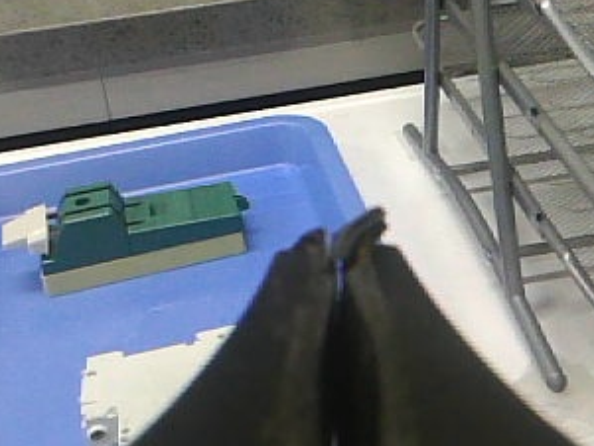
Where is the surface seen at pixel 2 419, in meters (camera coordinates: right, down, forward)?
(-0.143, 0.094, 0.500)

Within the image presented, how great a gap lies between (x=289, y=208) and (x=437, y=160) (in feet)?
0.331

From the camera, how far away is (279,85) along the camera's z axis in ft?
2.498

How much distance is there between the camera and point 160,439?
0.258 ft

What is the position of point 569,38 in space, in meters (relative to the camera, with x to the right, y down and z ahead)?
(0.111, -0.075, 0.385)

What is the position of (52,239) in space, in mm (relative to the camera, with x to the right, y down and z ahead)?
(-139, 9, 566)

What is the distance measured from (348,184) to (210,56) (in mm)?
201

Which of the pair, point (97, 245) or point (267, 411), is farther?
point (97, 245)

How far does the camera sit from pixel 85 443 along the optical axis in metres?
0.480

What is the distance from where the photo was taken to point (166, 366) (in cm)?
46.3

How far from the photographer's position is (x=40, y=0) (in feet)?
2.469

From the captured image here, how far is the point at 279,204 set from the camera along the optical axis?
637mm

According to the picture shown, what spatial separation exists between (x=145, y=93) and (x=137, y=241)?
8.18 inches

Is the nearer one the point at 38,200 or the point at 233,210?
the point at 233,210

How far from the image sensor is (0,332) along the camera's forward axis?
55.7 cm

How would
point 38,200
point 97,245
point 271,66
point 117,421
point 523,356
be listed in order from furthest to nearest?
point 271,66 → point 38,200 → point 97,245 → point 523,356 → point 117,421

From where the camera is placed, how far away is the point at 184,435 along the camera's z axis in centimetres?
7.9

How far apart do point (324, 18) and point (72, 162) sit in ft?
0.719

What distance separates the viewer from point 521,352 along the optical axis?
49.8 cm

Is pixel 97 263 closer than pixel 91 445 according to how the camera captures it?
No

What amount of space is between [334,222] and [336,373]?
479mm

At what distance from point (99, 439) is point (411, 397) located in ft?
1.252

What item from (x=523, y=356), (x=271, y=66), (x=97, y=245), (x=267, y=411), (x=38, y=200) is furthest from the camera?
(x=271, y=66)
